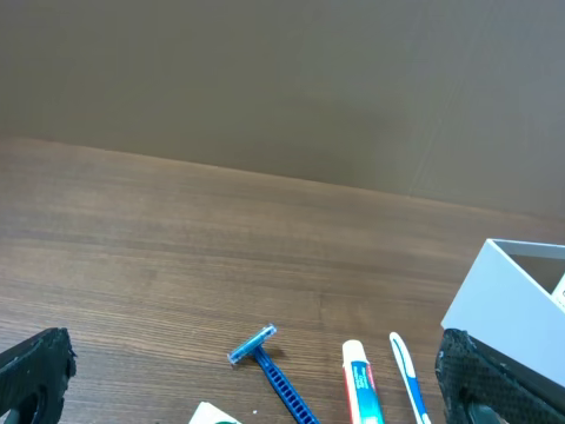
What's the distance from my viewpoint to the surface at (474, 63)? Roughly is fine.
56 cm.
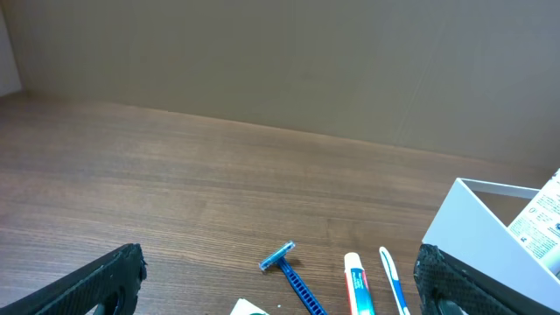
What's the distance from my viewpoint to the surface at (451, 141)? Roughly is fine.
64 cm.
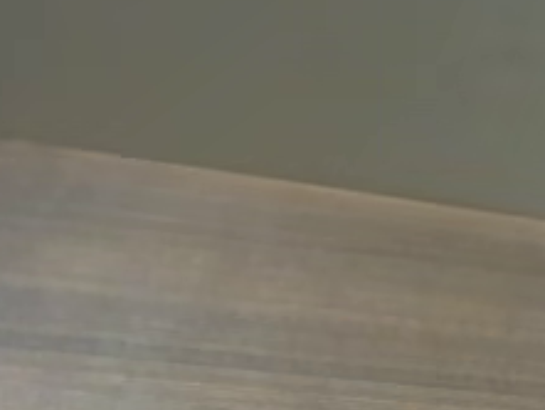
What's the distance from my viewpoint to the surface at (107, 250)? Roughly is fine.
52 cm.
